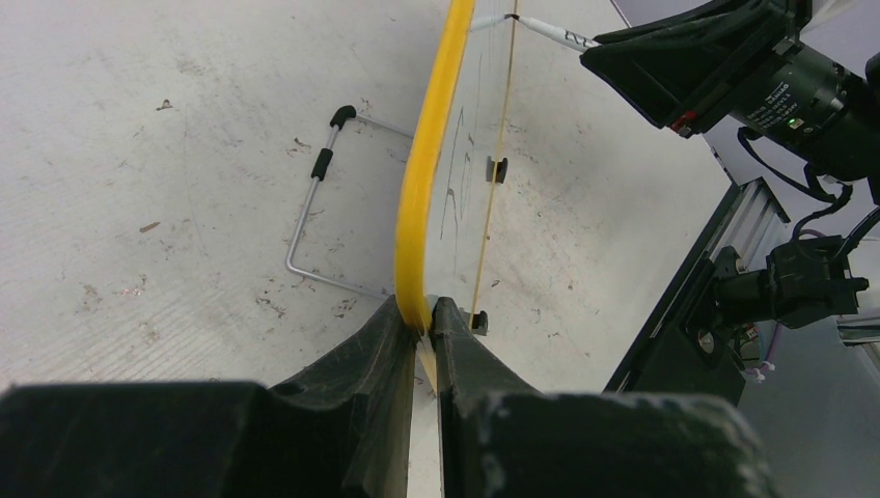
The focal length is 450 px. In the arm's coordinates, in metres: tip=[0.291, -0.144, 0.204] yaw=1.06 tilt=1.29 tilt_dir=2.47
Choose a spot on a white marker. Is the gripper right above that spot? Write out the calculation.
White marker: pixel (557, 33)
Going straight down, the gripper lands at: (290, 364)
Error right in the image ≈ 0.139 m
Error up in the image ≈ 0.244 m
Image right, in the arm's axes = (cos(yaw), sin(yaw)) = (cos(1.06), sin(1.06)) = (0.489, 0.872)
Image up, in the arm's axes = (-sin(yaw), cos(yaw)) = (-0.872, 0.489)
Move = error right · image right + error up · image up = 0.139 · (0.489, 0.872) + 0.244 · (-0.872, 0.489) = (-0.145, 0.241) m
New position = tip + move = (0.291, -0.144) + (-0.145, 0.241) = (0.146, 0.097) m
Length of the move = √((-0.145)² + 0.241²) = 0.281 m
Lined up (within 0.02 m)? 0.281 ≥ 0.02, so no
